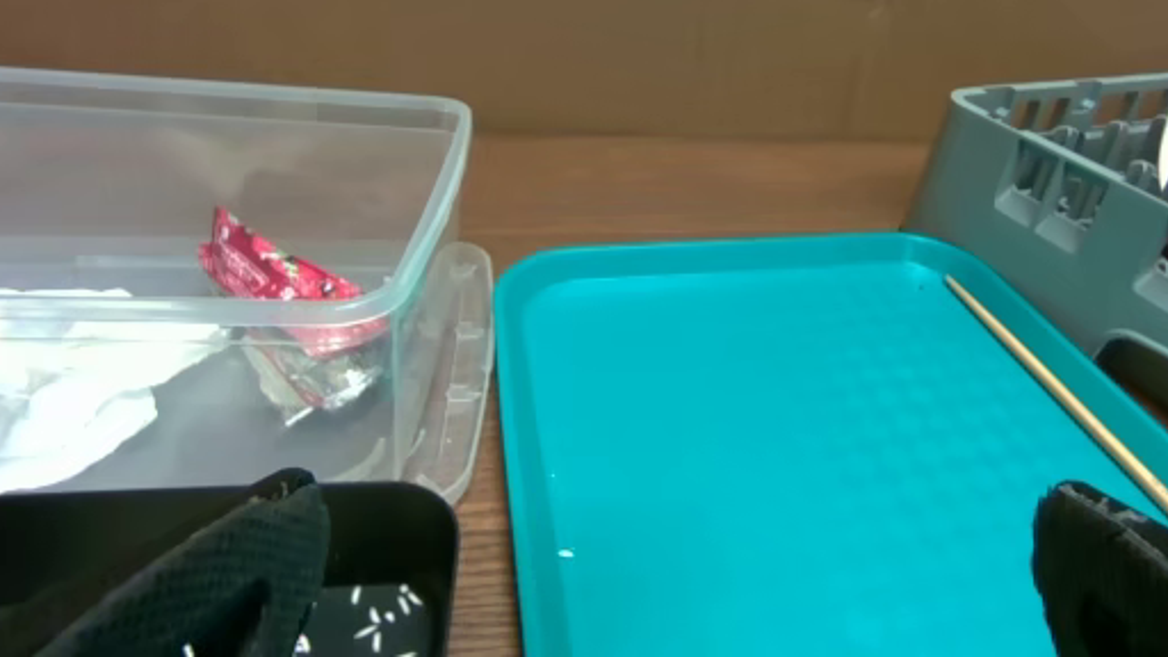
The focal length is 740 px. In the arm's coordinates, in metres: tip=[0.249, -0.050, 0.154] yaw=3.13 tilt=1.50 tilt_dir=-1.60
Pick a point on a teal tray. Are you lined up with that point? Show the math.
Teal tray: pixel (790, 448)
Going straight down, the gripper lands: below the picture
Offset right in the picture: about 0.068 m
Offset up in the picture: about 0.176 m
Picture right, in the arm's axes = (cos(yaw), sin(yaw)) = (cos(3.13), sin(3.13)) = (-1.000, 0.012)
Picture up, in the arm's axes = (-sin(yaw), cos(yaw)) = (-0.012, -1.000)
Move = offset right * picture right + offset up * picture up = 0.068 * (-1.000, 0.012) + 0.176 * (-0.012, -1.000) = (-0.070, -0.175) m
Goal = tip + move = (0.249, -0.050) + (-0.070, -0.175) = (0.179, -0.225) m
Length of the move = sqrt((-0.070)^2 + (-0.175)^2) = 0.188 m
Lined up (within 0.02 m)? 0.188 >= 0.02, so no
